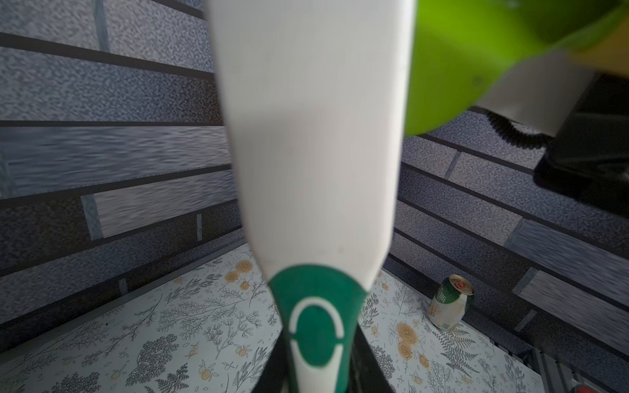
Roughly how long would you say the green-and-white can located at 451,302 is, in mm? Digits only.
125
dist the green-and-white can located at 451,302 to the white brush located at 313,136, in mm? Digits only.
580
